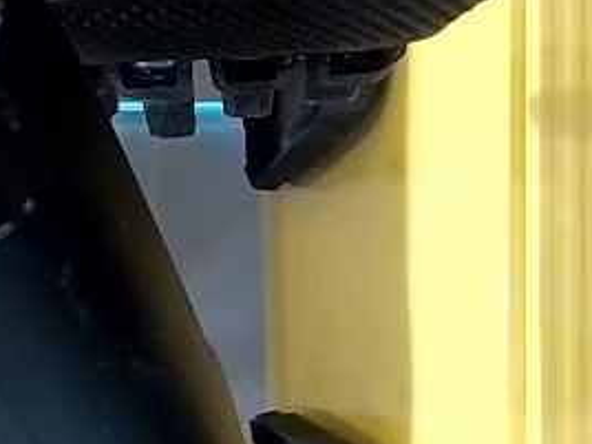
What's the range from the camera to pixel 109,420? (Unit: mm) 61 mm
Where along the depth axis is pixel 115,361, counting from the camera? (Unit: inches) 2.4 in
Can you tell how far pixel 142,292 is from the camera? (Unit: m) 0.064 m
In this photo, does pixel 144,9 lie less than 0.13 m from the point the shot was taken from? yes
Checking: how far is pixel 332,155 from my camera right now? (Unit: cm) 50.2 cm
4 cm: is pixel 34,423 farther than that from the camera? yes
